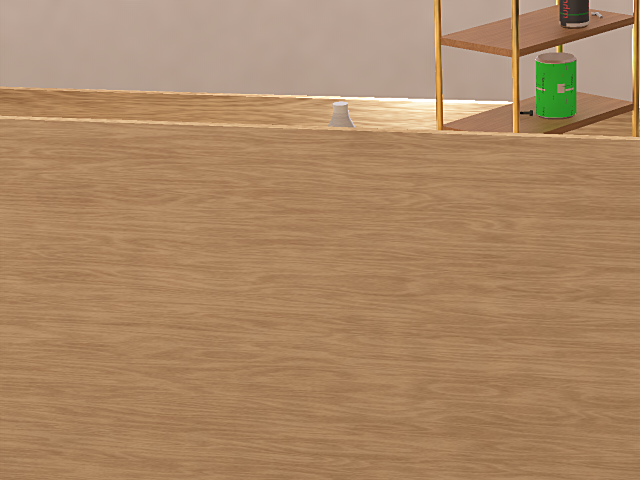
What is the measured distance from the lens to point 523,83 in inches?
296.62

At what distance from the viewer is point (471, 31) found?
4.23 meters

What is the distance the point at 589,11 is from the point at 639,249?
672 millimetres

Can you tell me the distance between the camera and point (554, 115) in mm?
4246

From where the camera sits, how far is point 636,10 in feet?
14.08

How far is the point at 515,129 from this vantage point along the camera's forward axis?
4107 mm

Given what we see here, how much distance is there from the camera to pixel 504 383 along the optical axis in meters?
3.98

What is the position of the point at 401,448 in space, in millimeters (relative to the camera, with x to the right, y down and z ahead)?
(142, 362, 4064)

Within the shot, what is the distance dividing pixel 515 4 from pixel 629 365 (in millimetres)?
655

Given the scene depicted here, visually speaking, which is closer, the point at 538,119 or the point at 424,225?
the point at 424,225

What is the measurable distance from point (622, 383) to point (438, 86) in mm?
662

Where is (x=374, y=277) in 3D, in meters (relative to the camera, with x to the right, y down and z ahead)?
(0.093, 0.064, 3.980)

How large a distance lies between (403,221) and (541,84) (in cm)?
47.4

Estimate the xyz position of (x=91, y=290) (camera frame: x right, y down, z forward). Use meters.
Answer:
(-0.403, 0.089, 4.124)

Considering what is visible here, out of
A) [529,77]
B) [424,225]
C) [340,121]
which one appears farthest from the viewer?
[529,77]

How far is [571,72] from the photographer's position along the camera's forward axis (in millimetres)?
4231

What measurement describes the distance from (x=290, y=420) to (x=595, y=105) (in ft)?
2.73

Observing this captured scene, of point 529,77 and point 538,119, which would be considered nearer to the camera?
point 538,119

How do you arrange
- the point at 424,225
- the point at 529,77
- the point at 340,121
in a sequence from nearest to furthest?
the point at 424,225 < the point at 340,121 < the point at 529,77

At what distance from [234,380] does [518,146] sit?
0.68 m

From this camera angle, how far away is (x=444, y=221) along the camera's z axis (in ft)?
12.85

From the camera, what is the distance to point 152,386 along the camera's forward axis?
13.620 ft

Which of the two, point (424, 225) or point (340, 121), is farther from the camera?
point (340, 121)
